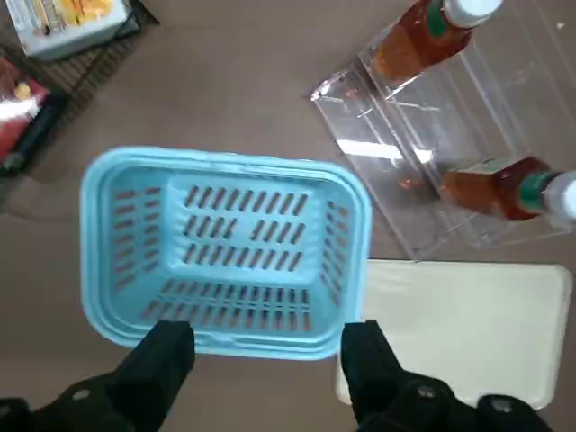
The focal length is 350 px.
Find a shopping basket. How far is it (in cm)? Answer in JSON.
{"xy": [226, 251], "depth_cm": 57.5}
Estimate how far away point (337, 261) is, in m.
0.466
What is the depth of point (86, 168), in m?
0.557
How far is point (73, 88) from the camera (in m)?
0.528
